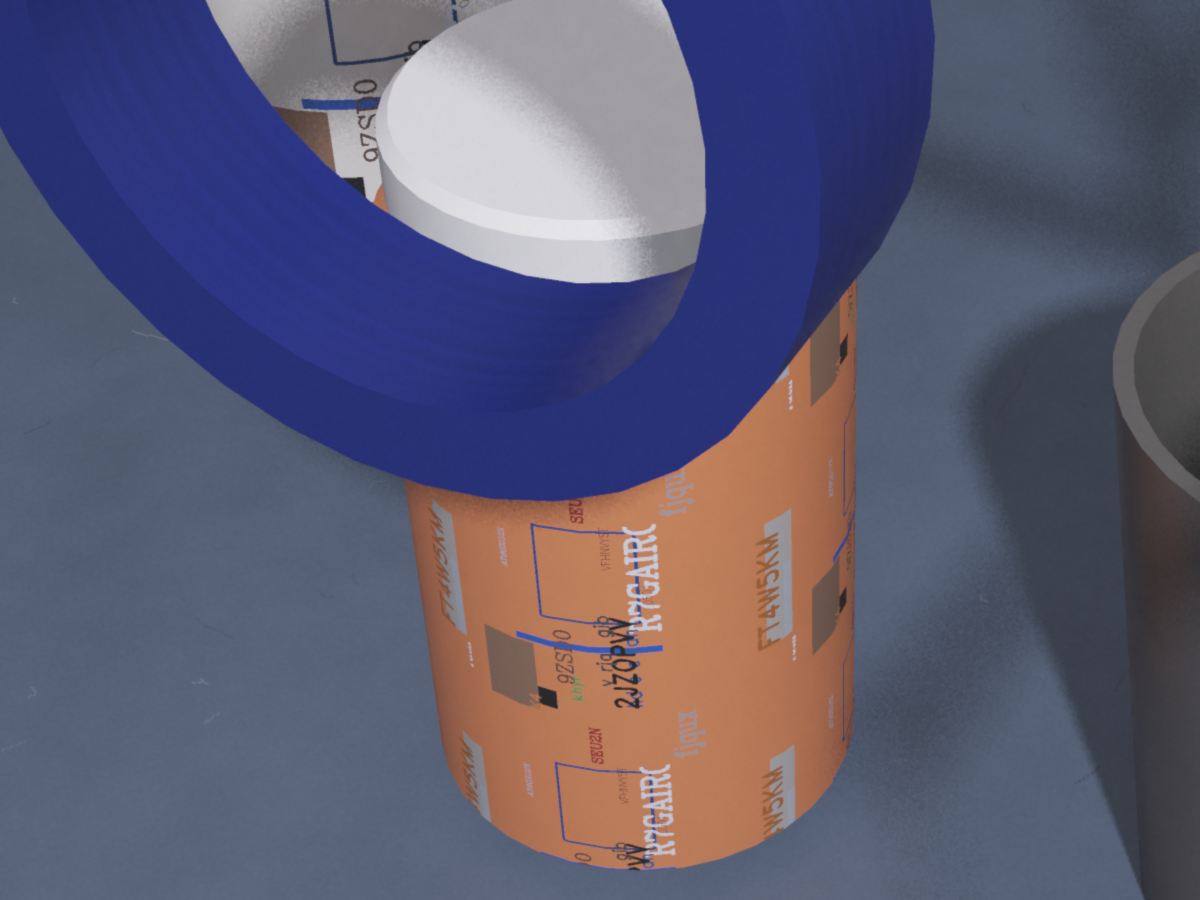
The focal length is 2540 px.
Not the pixel distance, the real one: how far is the spot at pixel (x=188, y=178) from the jar at pixel (x=668, y=592)?
14.5 centimeters
How much more depth does the spot at pixel (x=328, y=762) have than the spot at pixel (x=664, y=567)?
7.7 centimeters
depth of the jar at pixel (x=668, y=592)
39.3 centimeters
camera to the spot at pixel (x=975, y=262) distance pls
57.3 centimeters
The spot at pixel (x=599, y=547): more than 20 centimeters from the lens or not? Reply YES or NO.
YES
Say how much deeper the spot at pixel (x=943, y=648) sits than the spot at pixel (x=703, y=372).
24.5 centimeters
i need the depth for the spot at pixel (x=188, y=178)
26.9 centimeters
I'm wondering how far the spot at pixel (x=328, y=762) is from the spot at pixel (x=599, y=547).
10.3 centimeters
